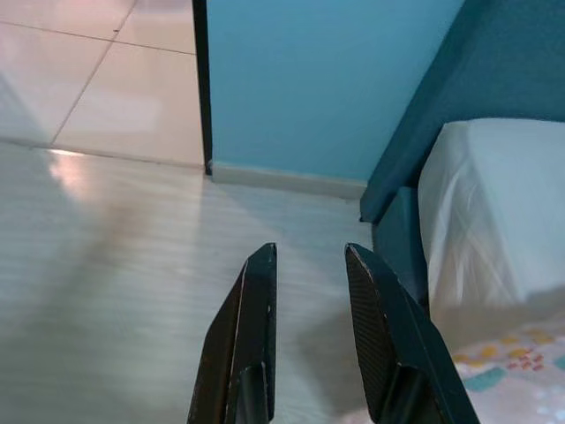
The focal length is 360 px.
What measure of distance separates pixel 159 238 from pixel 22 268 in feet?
1.008

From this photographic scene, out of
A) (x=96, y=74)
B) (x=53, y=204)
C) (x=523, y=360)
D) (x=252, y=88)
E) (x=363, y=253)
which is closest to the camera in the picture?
(x=363, y=253)

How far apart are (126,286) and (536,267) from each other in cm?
77.1

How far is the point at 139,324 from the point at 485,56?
821 millimetres

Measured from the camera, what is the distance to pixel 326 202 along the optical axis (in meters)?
0.988

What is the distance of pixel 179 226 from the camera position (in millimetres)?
891

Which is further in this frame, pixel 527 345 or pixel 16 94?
pixel 16 94

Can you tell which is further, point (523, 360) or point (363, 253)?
point (523, 360)

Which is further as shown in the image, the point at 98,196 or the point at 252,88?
the point at 98,196

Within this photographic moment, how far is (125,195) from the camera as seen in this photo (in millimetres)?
920

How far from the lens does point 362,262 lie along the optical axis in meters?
0.095

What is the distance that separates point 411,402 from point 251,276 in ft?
0.142

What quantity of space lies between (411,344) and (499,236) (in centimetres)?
47.1

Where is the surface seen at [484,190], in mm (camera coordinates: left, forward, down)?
(-289, 514, -25)

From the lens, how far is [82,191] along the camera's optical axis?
0.911m

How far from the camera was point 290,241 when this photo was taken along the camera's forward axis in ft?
2.969

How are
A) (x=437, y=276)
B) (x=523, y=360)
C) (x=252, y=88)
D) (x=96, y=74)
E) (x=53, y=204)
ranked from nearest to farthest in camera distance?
(x=523, y=360), (x=437, y=276), (x=252, y=88), (x=53, y=204), (x=96, y=74)

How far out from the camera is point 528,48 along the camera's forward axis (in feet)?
1.693

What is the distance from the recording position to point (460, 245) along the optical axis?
51.8 cm

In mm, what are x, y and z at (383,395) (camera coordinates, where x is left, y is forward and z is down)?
(-20, 73, 38)

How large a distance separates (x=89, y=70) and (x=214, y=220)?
697mm

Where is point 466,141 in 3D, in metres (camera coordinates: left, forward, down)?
(-0.294, 0.575, -0.106)

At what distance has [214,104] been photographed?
771 mm
